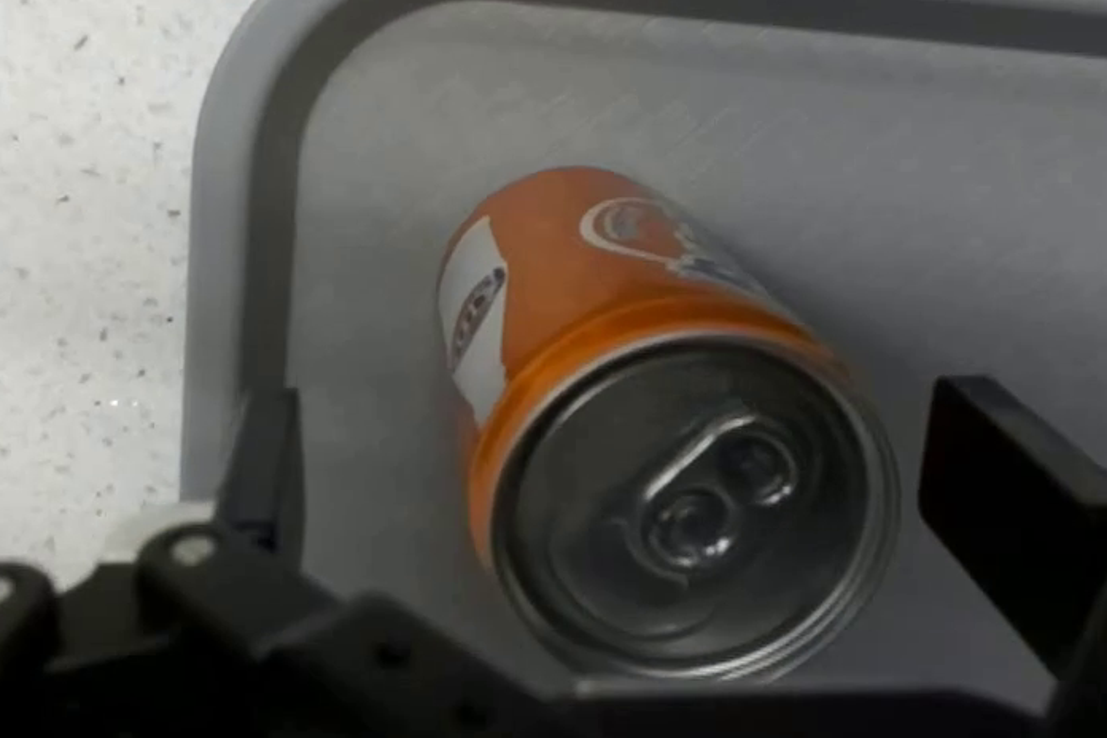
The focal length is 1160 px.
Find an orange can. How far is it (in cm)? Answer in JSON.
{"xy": [678, 460], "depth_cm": 14.9}
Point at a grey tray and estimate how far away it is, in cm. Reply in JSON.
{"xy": [1039, 150], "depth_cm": 24.5}
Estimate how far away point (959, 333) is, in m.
0.257
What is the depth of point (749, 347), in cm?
14.5
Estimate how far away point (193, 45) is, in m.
0.237
